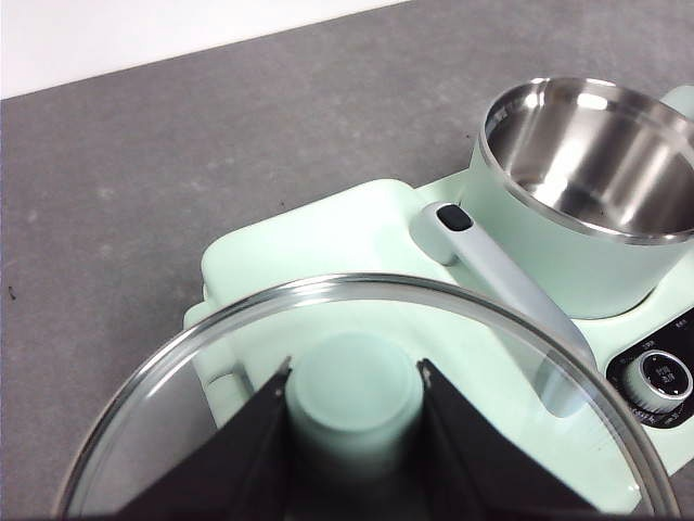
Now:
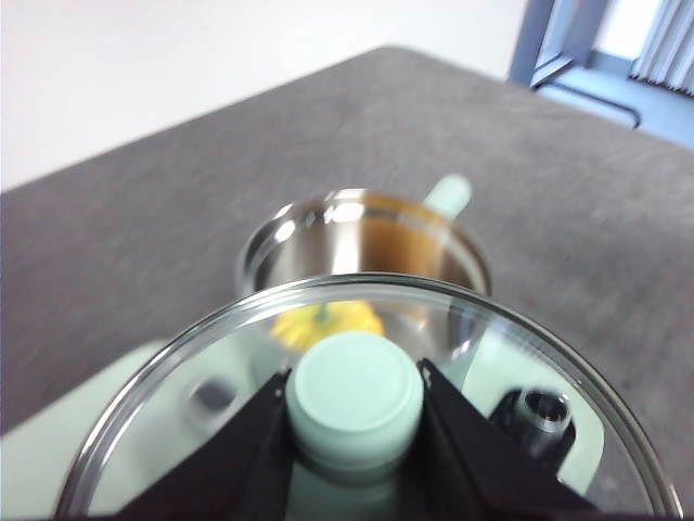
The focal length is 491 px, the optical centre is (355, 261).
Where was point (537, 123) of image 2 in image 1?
out of view
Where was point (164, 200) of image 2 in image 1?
[379, 71]
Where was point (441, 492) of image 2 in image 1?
on the gripper
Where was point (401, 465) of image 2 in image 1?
on the gripper
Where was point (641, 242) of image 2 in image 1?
out of view
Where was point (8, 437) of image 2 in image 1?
[282, 219]
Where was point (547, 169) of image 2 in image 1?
out of view
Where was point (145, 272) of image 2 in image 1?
[360, 132]
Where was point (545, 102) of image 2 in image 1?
out of view
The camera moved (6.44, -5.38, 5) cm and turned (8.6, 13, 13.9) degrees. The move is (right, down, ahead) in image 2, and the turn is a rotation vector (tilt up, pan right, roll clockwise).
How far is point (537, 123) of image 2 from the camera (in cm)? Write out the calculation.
In image 1: out of view, so can't triangulate
Depth by eye ≈ 77.3 cm
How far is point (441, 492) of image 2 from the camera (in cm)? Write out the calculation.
In image 1: it moves with the camera, so can't triangulate
Depth by eye ≈ 8.7 cm
